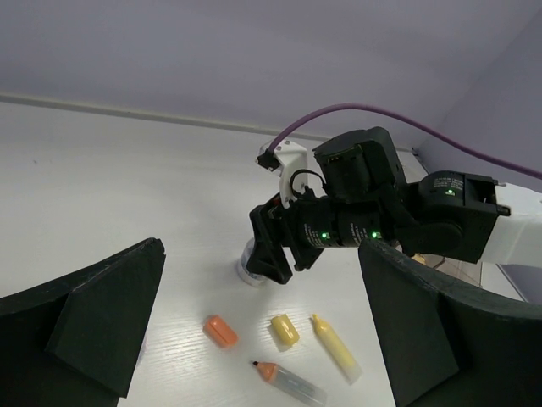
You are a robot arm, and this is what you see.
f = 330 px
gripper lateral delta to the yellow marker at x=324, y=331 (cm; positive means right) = 8.0
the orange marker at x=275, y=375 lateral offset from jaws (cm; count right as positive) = 0.9
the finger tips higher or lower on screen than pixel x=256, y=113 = lower
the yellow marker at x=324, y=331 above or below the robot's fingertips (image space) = below
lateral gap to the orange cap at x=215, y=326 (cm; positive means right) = -6.7
